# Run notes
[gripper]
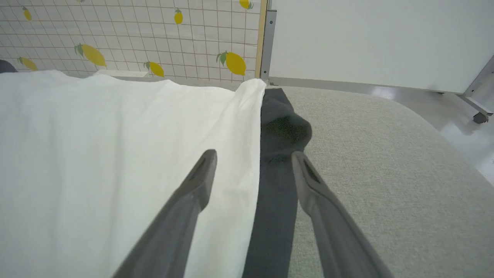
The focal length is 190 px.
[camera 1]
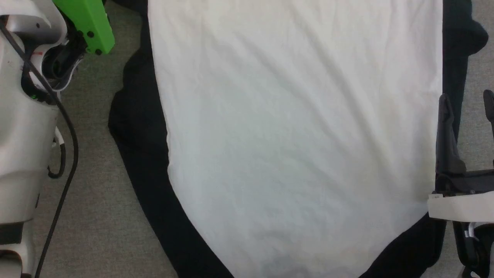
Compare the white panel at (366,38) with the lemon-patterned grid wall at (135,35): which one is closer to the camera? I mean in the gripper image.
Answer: The lemon-patterned grid wall
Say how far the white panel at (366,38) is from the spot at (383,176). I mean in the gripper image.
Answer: 0.91 m
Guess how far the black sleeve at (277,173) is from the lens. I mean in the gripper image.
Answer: 0.16 m
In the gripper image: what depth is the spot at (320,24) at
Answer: 0.80 m
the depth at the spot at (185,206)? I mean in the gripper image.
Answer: 0.07 m
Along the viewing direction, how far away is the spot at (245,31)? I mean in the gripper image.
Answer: 0.69 m
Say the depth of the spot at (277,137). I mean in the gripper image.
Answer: 0.17 m
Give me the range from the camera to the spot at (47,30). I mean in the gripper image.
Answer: 0.71 m
